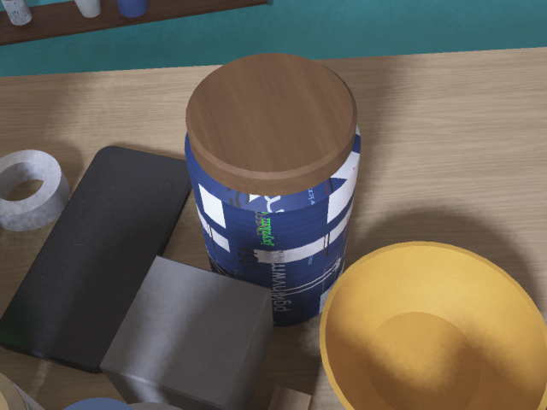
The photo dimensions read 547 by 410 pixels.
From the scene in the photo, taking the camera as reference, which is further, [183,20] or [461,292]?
[183,20]

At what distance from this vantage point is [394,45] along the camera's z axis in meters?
1.794

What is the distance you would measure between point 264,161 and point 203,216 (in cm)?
5.8

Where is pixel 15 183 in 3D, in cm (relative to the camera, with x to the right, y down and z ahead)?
(-17.6, -1.5, 40.8)

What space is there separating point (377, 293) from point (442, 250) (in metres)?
0.044

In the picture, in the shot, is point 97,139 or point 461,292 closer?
point 461,292

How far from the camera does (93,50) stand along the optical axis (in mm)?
1816

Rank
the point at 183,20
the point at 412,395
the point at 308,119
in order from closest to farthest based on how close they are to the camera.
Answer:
the point at 308,119 → the point at 412,395 → the point at 183,20

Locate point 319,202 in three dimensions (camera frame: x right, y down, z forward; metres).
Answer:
(0.019, -0.001, 0.247)

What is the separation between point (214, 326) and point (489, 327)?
0.155 metres

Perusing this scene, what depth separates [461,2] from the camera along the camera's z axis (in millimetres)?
1902

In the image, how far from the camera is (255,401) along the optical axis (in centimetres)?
32.1

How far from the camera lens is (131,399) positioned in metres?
0.306

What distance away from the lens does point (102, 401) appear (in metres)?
0.151

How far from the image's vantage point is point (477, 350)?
0.329 meters

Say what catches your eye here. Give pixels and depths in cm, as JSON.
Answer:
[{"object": "bowl", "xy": [432, 333], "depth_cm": 33.7}, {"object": "jar", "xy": [275, 176], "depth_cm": 23.0}]

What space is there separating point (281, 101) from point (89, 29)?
1782mm

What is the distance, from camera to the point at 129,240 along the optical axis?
0.372 metres
